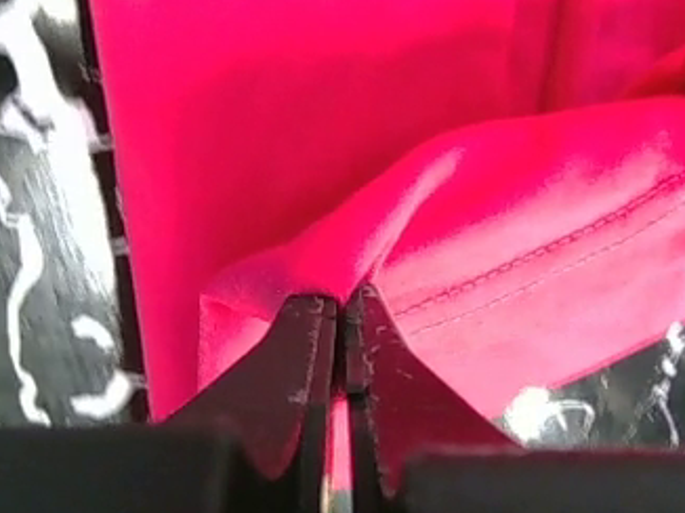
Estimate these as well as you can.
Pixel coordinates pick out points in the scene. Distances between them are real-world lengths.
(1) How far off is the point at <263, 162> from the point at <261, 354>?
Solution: The segment joining the point at <261, 354> and the point at <263, 162> has a length of 9.7 cm.
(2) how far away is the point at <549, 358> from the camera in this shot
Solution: Judging by eye, the point at <549, 358> is 26.9 cm from the camera.
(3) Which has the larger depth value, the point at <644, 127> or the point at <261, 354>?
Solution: For the point at <644, 127> versus the point at <261, 354>, the deeper object is the point at <644, 127>.
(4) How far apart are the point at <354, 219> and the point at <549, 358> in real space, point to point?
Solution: The estimated distance from the point at <549, 358> to the point at <354, 219> is 13.7 cm.
